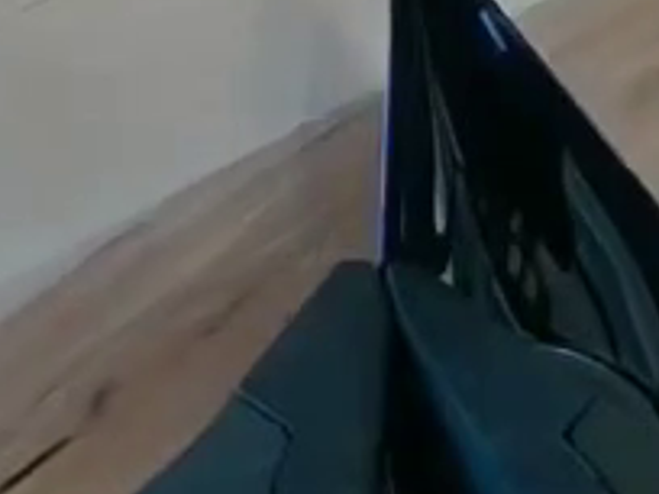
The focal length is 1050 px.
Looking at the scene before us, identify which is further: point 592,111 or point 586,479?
point 592,111

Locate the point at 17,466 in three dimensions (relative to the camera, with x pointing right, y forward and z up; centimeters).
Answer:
(-3.6, 12.3, -2.5)

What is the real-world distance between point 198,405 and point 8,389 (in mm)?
23

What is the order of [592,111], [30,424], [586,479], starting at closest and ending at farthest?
[586,479] → [30,424] → [592,111]

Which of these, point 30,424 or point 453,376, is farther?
point 30,424

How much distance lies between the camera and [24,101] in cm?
12.3

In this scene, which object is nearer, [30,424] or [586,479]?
[586,479]

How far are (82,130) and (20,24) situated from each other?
15 mm

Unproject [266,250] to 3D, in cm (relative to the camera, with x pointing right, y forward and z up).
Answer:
(-0.8, 13.1, 0.0)

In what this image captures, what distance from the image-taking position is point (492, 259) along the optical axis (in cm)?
12.2

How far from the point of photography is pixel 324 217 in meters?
0.13

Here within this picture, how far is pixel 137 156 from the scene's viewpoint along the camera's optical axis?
127 mm

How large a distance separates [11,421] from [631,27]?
9.7 centimetres

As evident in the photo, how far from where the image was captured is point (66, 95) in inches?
4.89

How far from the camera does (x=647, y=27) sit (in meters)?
0.15

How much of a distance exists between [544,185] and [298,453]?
6.6cm

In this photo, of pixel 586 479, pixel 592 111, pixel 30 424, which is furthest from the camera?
pixel 592 111

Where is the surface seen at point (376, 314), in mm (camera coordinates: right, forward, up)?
(4, 92, -6)

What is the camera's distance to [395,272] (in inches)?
4.11

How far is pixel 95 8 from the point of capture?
12.5 centimetres

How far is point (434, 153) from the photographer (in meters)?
0.12

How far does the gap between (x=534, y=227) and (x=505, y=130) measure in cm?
1.2
